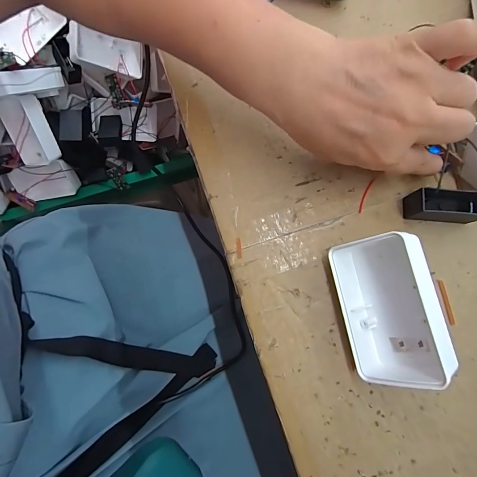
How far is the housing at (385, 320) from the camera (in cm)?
20.7
